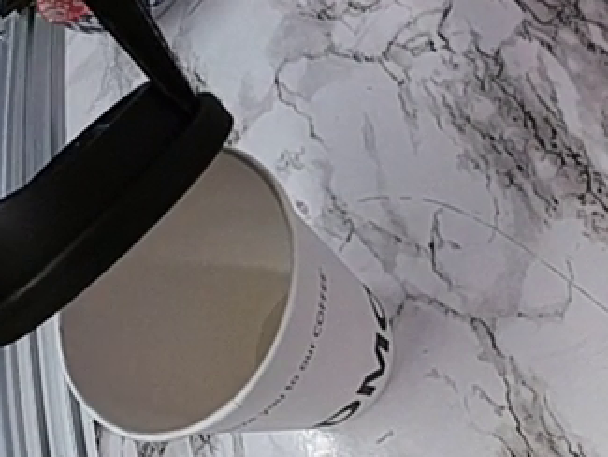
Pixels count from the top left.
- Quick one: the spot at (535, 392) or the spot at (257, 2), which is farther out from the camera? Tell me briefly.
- That's the spot at (257, 2).
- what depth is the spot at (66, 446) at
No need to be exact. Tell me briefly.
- Approximately 32 centimetres.
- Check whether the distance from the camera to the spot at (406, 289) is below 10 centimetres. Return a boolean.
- false
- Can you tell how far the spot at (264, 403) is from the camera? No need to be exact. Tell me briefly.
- Its depth is about 16 centimetres.
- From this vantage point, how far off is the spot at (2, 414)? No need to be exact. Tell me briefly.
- Approximately 35 centimetres.
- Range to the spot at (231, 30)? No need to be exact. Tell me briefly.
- 37 centimetres, roughly.
